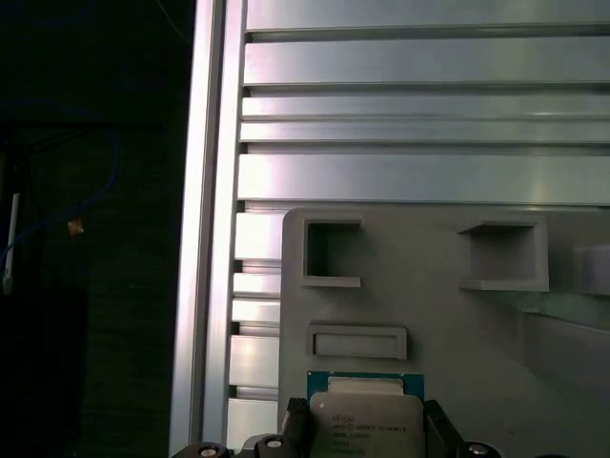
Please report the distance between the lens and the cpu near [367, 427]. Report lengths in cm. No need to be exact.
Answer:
12 centimetres
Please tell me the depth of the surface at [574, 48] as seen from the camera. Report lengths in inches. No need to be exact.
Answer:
9 inches
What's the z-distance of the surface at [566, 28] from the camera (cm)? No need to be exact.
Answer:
24 centimetres
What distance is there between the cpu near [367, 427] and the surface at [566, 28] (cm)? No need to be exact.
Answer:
27 centimetres
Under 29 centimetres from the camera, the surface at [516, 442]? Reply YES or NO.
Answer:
YES
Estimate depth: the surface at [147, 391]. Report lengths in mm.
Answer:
1015 millimetres
